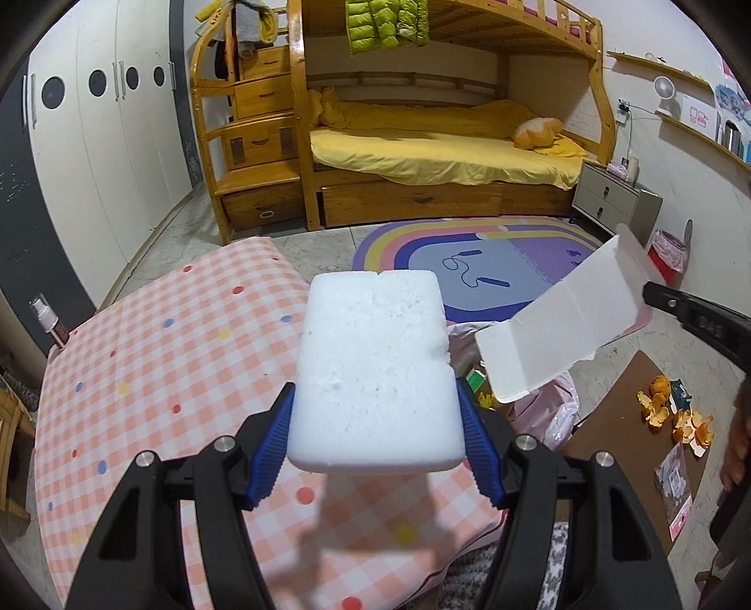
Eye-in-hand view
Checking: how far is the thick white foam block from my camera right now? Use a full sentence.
The thick white foam block sits 0.112 m from the camera.

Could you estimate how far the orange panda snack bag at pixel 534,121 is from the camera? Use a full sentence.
I can't spot any orange panda snack bag.

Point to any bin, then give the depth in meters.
554,404, 0.389 m

